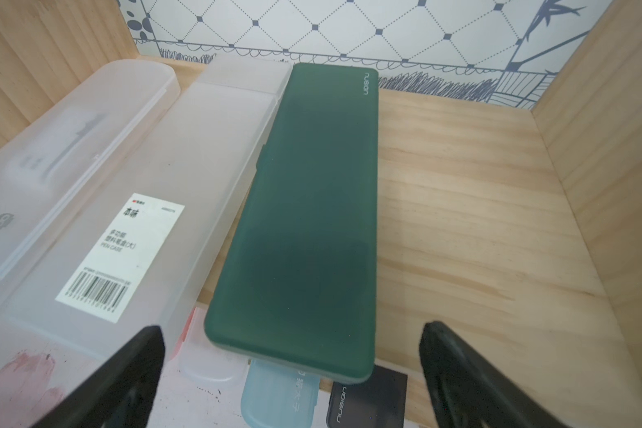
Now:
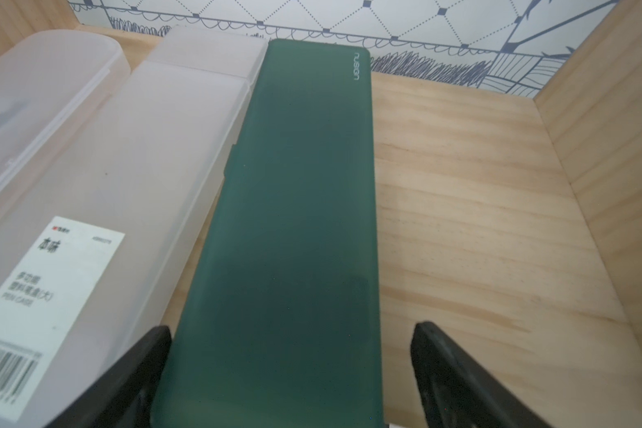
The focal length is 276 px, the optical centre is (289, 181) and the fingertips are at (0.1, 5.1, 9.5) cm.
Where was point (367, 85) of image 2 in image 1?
[375, 99]
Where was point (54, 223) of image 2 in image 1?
[133, 198]
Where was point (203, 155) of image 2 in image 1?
[240, 152]
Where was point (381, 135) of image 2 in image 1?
[387, 140]
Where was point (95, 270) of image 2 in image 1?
[164, 230]
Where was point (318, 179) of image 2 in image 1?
[332, 169]
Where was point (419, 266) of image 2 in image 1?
[417, 245]
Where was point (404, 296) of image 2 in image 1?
[402, 267]
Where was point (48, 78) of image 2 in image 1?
[120, 96]
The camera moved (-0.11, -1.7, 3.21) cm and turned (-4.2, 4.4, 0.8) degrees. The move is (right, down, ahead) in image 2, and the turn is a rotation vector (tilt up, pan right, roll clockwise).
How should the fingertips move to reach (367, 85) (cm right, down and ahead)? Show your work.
Same point in image 1: (375, 99)
Lens distortion: small
Without the rotation = (375, 99) rotated by (4.2, -4.4, -0.8) degrees = (353, 77)
Shift in x = 353 - 367 = -14 px
Pixels from centre = 353 - 289 = 64 px
Depth = (focal length * move right - pixels from centre * move ahead) / shift = (276 * (-0.11) - 64 * 3.21) / (-14) = (-30.36 - 205.44) / (-14) = -235.8 / (-14) = 16.8 cm
Right of the camera: about 4.8 cm
Down from the camera: about -5.4 cm
From the fingertips = (right, down, depth) - fingertips = (4.8, -5.4, 16.8) - (0.1, 5.1, 9.5) = (4.7, -10.5, 7.3) cm
If I closed now, would that point be between the fingertips? no
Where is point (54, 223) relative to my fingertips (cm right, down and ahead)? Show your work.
Same point in image 1: (133, 198)
Lens distortion: small
Without the rotation = (133, 198) rotated by (4.2, -4.4, -0.8) degrees = (104, 180)
Shift in x = 104 - 54 = 50 px
Pixels from centre = 104 - 289 = -185 px
Depth = (focal length * move right - pixels from centre * move ahead) / shift = (276 * (-0.11) - (-185) * 3.21) / 50 = (-30.36 - (-593.85)) / 50 = 563.49 / 50 = 11.3 cm
Right of the camera = (x - centre x) * depth / focal length = (54 - 289) * 11.3 / 276 = -9.6 cm
Down from the camera = (y - centre y) * depth / focal length = (223 - 181) * 11.3 / 276 = 1.7 cm
From the fingertips = (right, down, depth) - fingertips = (-9.6, 1.7, 11.3) - (0.1, 5.1, 9.5) = (-9.7, -3.4, 1.8) cm
If I closed now, would that point be between the fingertips? no
